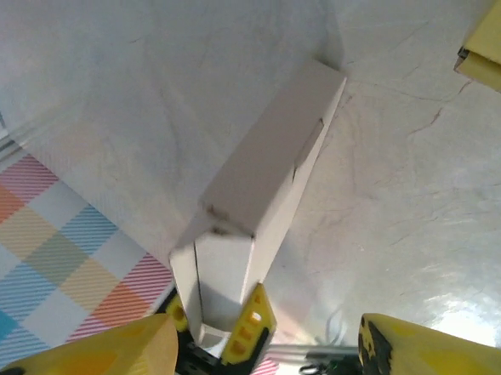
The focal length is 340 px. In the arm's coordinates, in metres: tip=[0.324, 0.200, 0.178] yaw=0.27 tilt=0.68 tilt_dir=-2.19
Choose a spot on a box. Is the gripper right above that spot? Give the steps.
Box: at (270, 161)
Going straight down, the gripper lands at: (423, 69)
Error right in the image ≈ -0.043 m
Error up in the image ≈ -0.014 m
Image right, in the arm's axes = (cos(yaw), sin(yaw)) = (cos(0.27), sin(0.27)) = (0.964, 0.267)
Image up, in the arm's axes = (-sin(yaw), cos(yaw)) = (-0.267, 0.964)
Move = error right × image right + error up × image up = -0.043 × (0.964, 0.267) + (-0.014) × (-0.267, 0.964) = (-0.038, -0.025) m
New position = tip + move = (0.324, 0.200) + (-0.038, -0.025) = (0.286, 0.175) m
Distance to move = √((-0.038)² + (-0.025)²) = 0.045 m
Lined up (within 0.02 m)? 0.045 ≥ 0.02, so no
